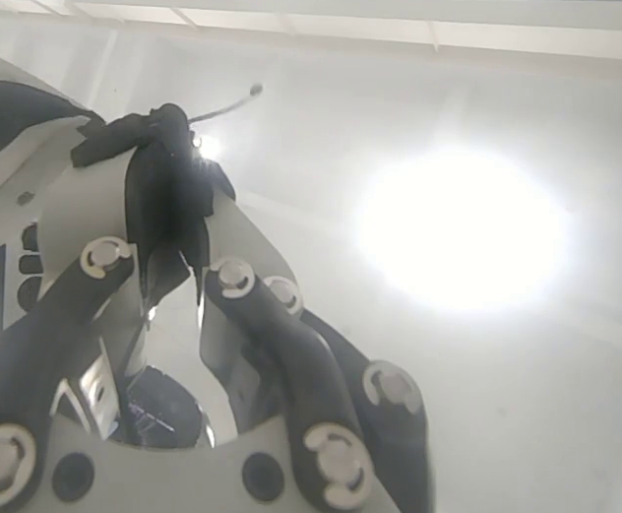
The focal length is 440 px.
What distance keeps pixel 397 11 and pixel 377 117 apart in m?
0.766

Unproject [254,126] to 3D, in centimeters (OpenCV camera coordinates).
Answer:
(-38.4, -90.4, 295.4)

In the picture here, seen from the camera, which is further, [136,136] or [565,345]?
[565,345]

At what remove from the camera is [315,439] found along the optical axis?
0.079 m

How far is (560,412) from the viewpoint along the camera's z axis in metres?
2.391

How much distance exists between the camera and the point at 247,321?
0.303ft

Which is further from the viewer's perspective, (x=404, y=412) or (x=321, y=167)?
(x=321, y=167)

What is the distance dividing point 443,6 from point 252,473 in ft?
7.078

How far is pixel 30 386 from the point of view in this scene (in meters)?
0.071

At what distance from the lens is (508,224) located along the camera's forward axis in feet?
7.281

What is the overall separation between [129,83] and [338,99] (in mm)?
1756

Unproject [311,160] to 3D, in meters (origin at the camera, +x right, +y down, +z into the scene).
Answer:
(-0.010, -0.620, 2.813)

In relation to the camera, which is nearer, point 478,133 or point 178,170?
point 178,170

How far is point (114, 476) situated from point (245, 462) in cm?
2.0

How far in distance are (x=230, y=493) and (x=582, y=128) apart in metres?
2.637

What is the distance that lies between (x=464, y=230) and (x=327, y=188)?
834mm

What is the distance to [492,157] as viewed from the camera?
2.419m

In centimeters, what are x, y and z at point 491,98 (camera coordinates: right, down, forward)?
(85.9, -81.9, 243.9)

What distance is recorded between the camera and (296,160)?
283.9cm

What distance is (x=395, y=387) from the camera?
9.3cm

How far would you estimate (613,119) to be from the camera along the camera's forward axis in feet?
7.597
